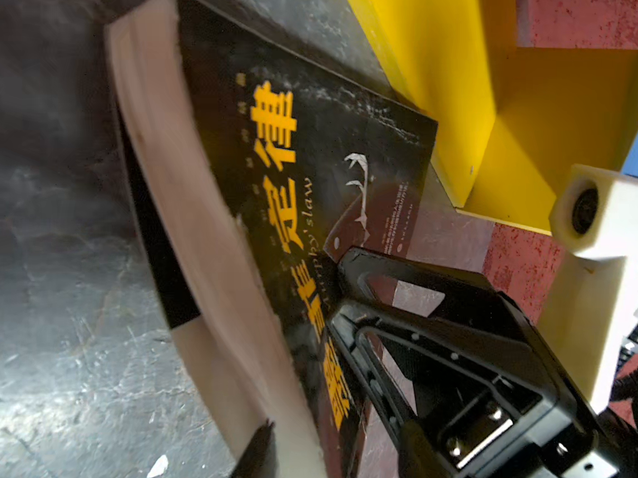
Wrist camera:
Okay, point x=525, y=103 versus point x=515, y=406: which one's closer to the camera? Point x=515, y=406
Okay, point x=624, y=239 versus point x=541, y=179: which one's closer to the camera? Point x=624, y=239
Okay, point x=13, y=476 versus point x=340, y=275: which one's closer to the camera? Point x=13, y=476
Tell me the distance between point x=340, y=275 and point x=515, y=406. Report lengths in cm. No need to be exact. 9 cm
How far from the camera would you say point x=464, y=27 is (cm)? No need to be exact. 28 cm
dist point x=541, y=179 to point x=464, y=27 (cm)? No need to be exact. 18 cm
